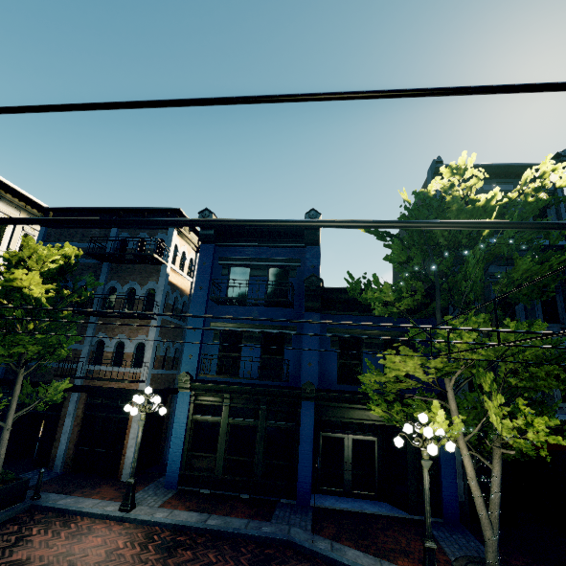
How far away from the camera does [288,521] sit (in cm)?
948

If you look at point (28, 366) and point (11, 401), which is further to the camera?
point (28, 366)

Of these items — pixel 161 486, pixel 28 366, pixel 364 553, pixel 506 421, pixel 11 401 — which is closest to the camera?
pixel 506 421

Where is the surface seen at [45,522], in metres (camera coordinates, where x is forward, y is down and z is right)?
(8.82, 6.94, -6.87)

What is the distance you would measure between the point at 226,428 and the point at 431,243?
10316 millimetres

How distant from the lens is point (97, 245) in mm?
14603

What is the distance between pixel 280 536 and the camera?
8520mm

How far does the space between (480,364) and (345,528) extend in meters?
6.49

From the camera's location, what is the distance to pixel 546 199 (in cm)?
913

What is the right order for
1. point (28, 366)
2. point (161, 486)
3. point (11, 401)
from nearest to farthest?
point (11, 401) → point (161, 486) → point (28, 366)

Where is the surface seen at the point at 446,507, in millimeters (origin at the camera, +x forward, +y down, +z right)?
(10159, 7615, 5554)

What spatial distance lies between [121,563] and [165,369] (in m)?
8.44

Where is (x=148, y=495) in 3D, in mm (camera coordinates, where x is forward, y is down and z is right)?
(10727, 7520, -4735)

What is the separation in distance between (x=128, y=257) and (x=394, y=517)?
1542 cm

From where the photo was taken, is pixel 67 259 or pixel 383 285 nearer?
pixel 383 285

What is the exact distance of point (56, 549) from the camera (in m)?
7.59

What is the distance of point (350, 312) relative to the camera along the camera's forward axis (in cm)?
1262

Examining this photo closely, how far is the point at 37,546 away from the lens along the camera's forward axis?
25.1 ft

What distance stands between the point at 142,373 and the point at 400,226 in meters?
14.3

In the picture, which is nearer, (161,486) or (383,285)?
(383,285)

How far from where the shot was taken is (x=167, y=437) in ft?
49.6

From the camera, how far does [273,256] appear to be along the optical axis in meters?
14.0

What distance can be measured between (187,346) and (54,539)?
6.74 meters
